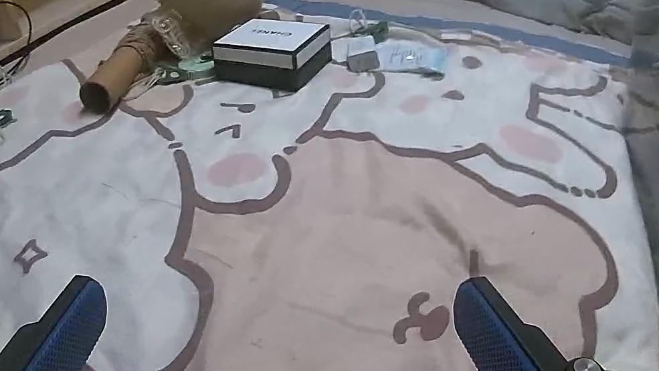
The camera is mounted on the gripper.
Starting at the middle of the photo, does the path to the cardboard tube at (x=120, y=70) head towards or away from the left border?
towards
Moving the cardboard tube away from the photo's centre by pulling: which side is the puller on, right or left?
left
